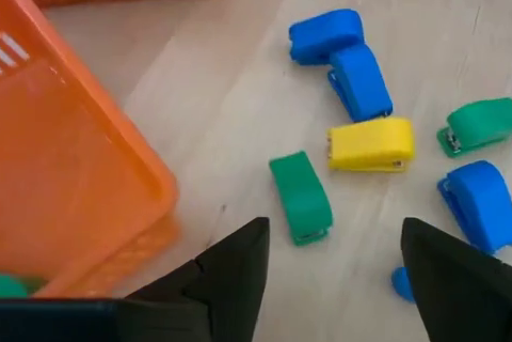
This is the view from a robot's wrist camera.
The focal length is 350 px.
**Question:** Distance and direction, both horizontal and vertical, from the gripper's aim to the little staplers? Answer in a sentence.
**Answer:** Move 0.8 inches right and 0.5 inches up to align with the little staplers.

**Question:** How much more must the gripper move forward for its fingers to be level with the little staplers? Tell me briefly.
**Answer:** Close to 2.1 inches.

